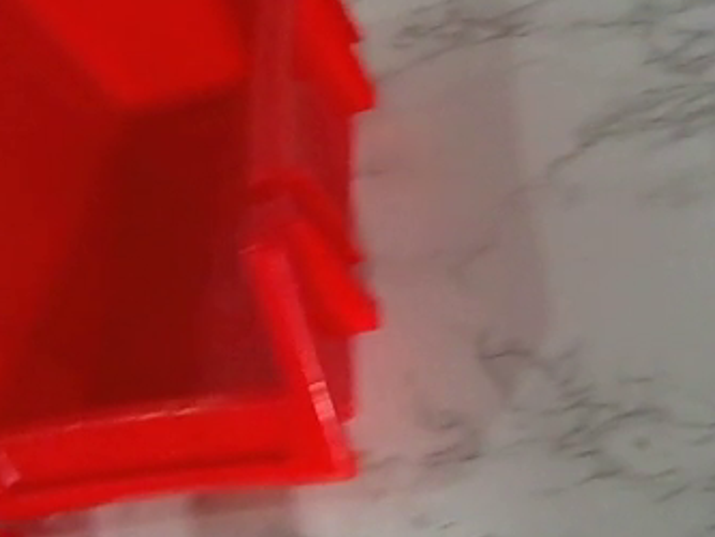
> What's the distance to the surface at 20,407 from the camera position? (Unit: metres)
0.265 m.
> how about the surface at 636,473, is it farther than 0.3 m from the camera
No.
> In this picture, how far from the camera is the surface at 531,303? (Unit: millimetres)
253 mm.
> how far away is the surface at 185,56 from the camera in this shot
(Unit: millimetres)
325 mm.
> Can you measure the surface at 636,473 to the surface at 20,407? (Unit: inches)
7.2 in.
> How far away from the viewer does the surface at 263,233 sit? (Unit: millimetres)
202 mm.
